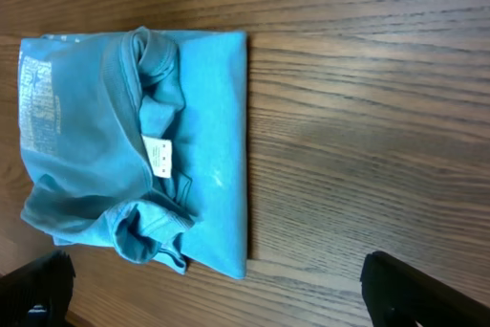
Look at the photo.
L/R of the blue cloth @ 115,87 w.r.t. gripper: left
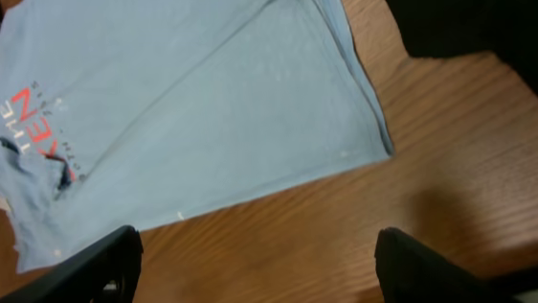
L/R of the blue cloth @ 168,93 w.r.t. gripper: left
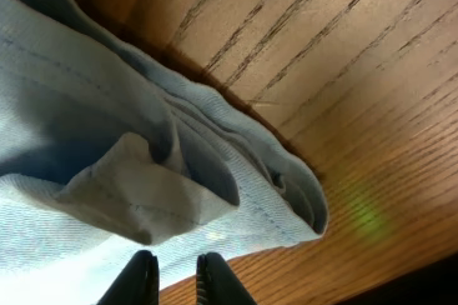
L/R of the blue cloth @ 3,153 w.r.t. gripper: left
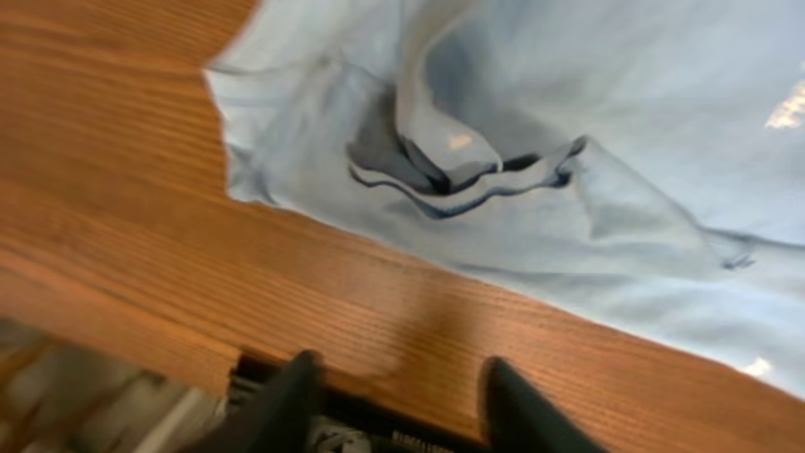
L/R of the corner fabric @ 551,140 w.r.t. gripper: right
